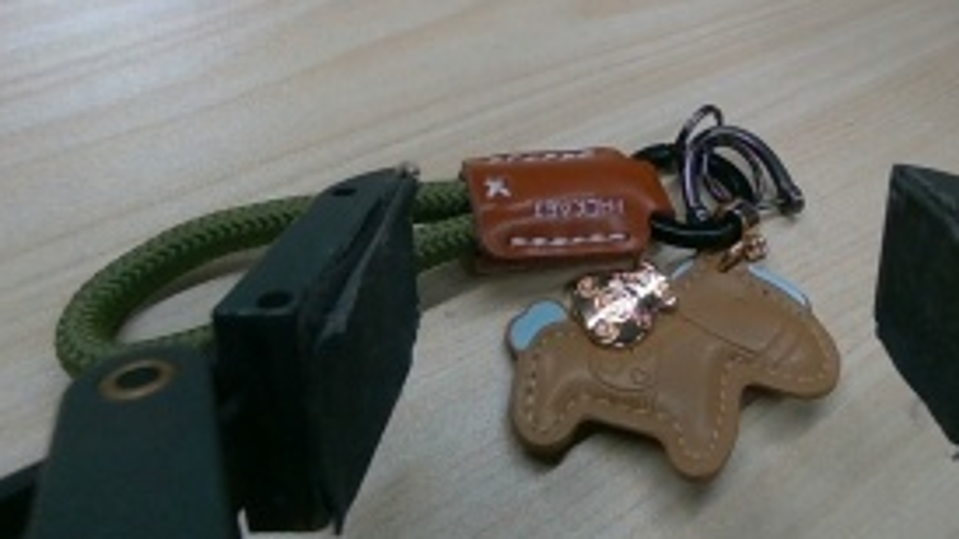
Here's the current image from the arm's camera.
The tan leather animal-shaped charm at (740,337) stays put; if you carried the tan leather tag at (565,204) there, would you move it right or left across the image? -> right
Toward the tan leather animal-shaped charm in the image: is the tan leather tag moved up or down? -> down
